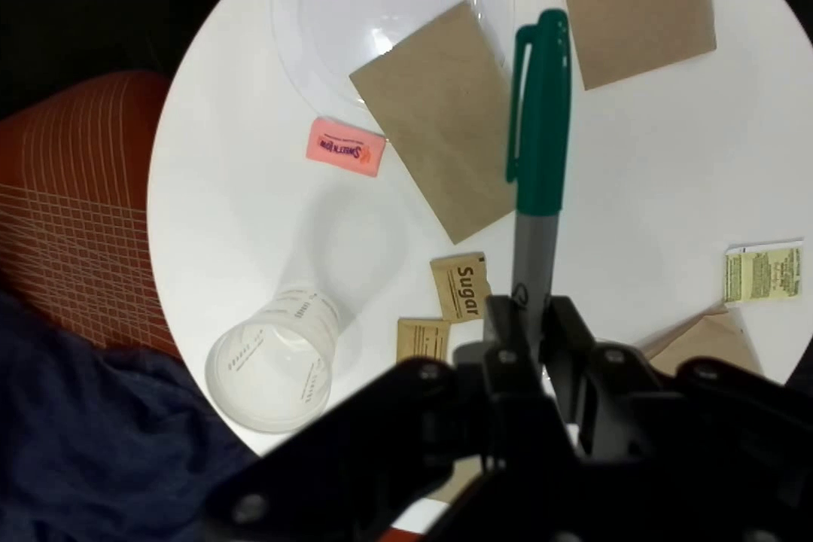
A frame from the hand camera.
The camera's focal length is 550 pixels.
Prompt: Give your best guess for how wide the yellow packet is.
[A] 6.5 cm
[B] 45.0 cm
[C] 23.6 cm
[D] 12.4 cm
Response: [A]

Prompt: Kindly provide the distance between the green pen seen at x=546, y=112 and the yellow packet seen at x=763, y=273.
[A] 43.1 cm
[B] 23.9 cm
Response: [A]

Prompt: What's the range from the camera to the green pen?
[A] 20.7 cm
[B] 13.9 cm
Response: [B]

